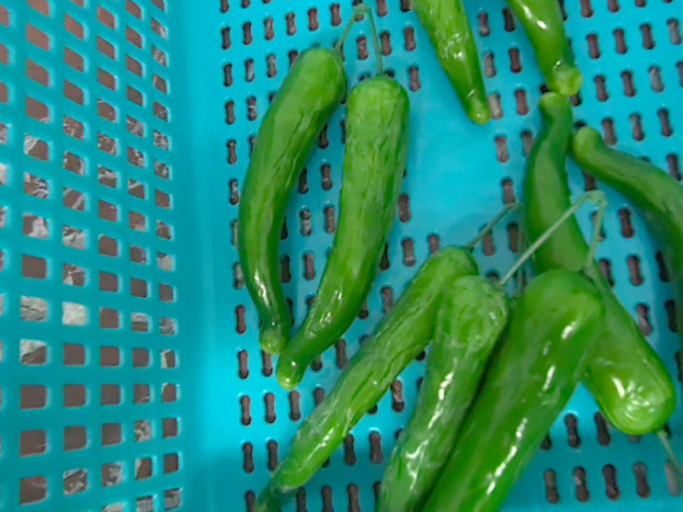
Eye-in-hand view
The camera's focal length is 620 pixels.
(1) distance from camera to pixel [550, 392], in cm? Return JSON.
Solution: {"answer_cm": 17.1}
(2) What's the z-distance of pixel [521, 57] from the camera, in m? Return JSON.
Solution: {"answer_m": 0.224}
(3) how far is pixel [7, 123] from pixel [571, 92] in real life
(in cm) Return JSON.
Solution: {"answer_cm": 17.4}
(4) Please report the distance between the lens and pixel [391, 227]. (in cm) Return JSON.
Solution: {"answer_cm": 20.6}
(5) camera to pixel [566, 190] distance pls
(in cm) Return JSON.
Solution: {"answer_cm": 20.2}
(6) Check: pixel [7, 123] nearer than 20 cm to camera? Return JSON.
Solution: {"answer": true}
